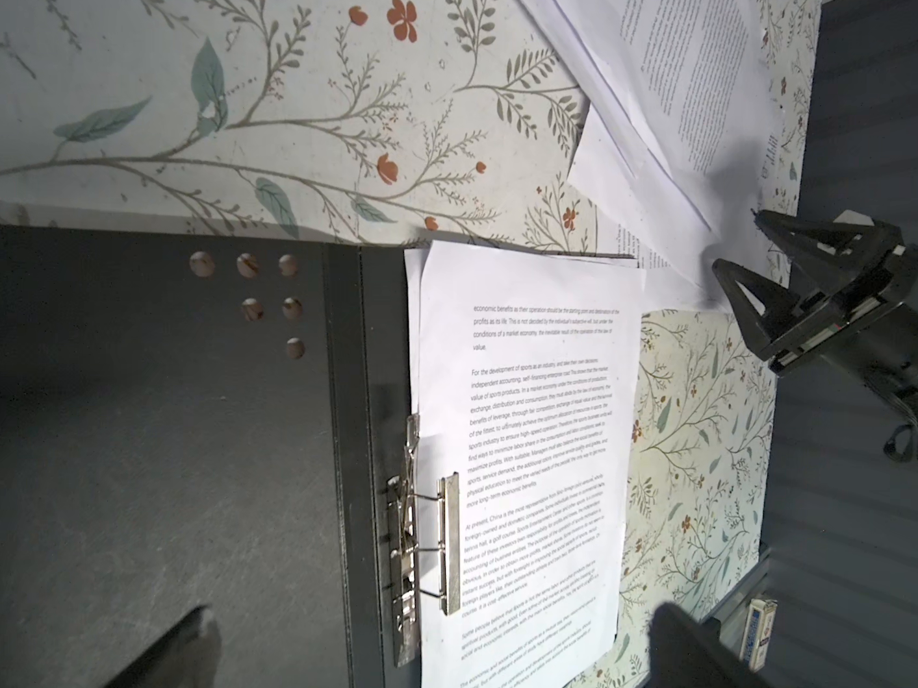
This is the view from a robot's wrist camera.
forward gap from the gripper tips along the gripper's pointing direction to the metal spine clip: 0.104 m
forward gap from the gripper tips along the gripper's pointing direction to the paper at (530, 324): 0.184 m
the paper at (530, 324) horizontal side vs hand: right
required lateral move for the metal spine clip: left
